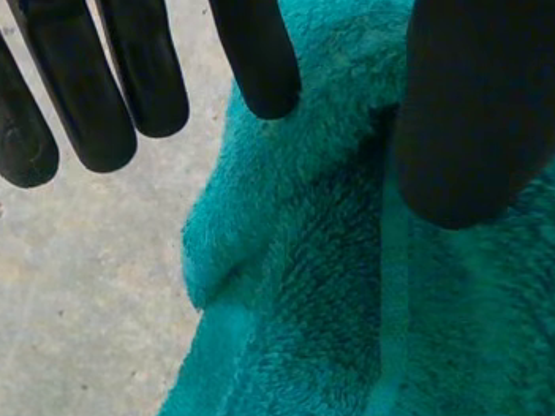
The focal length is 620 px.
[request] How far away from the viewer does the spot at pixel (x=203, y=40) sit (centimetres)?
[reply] ~46.6 cm.
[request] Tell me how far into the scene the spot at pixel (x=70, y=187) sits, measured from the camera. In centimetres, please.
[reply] ~41.3 cm.
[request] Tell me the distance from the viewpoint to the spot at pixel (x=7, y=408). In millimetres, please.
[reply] ~375 mm.
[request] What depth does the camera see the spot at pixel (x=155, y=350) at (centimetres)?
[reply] ~41.1 cm.
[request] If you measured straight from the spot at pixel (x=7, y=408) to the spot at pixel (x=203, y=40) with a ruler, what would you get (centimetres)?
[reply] ~29.3 cm.
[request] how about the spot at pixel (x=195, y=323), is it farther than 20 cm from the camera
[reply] Yep.
